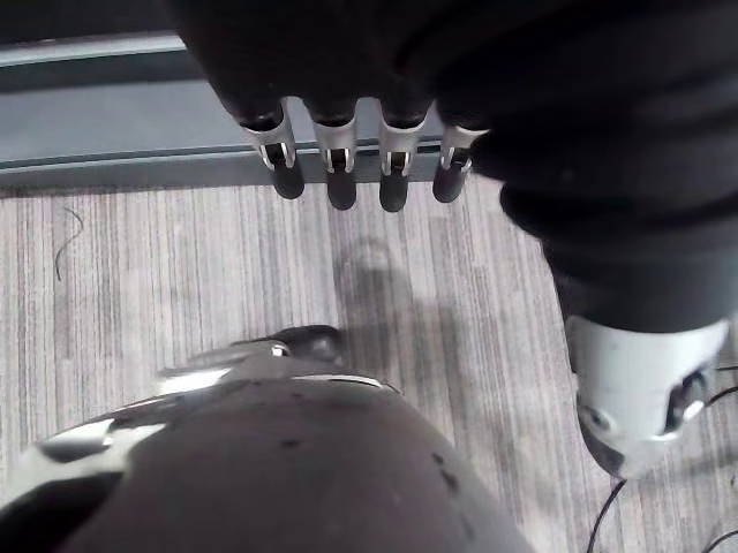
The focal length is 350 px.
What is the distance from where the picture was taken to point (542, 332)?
63.7 centimetres

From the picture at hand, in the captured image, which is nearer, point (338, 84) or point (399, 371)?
point (338, 84)

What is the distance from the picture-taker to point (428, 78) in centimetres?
6.8

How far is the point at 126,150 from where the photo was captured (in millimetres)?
463

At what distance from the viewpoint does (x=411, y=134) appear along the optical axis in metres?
0.133

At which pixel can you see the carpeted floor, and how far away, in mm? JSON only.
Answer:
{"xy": [173, 264], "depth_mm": 587}

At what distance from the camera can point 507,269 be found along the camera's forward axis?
0.643 metres

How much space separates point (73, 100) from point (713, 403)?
1.150 m

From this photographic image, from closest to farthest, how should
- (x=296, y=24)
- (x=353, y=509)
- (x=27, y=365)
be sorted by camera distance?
(x=296, y=24)
(x=353, y=509)
(x=27, y=365)

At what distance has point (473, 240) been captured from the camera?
64.3 centimetres

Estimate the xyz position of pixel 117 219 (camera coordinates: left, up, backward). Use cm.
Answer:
(43.9, 11.3, -58.4)

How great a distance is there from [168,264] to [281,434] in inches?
21.17

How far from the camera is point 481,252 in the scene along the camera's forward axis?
0.642 m

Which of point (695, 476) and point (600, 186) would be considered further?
point (695, 476)

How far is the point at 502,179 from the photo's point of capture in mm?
81

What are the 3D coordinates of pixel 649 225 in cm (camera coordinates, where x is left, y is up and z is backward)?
(-6.5, 1.5, -8.5)

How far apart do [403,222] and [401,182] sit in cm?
46.9

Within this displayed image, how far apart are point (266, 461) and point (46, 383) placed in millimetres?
641
